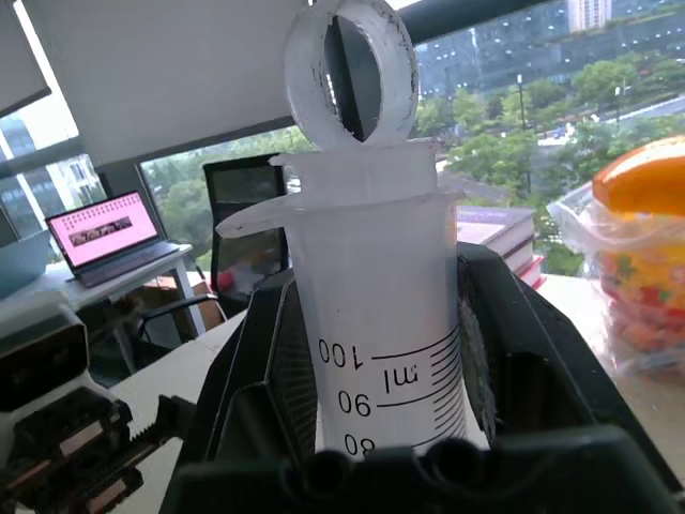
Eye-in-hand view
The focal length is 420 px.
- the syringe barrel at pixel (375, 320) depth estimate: 8.0 cm.
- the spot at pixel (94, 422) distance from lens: 18.9 cm.
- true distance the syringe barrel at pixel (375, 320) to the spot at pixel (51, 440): 17.7 cm.
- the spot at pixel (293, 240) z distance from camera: 8.5 cm.
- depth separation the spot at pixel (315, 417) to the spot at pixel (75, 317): 12.0 cm.
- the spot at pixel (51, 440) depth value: 18.0 cm.
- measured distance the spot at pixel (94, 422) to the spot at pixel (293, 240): 16.4 cm.
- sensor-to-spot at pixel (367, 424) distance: 8.4 cm.
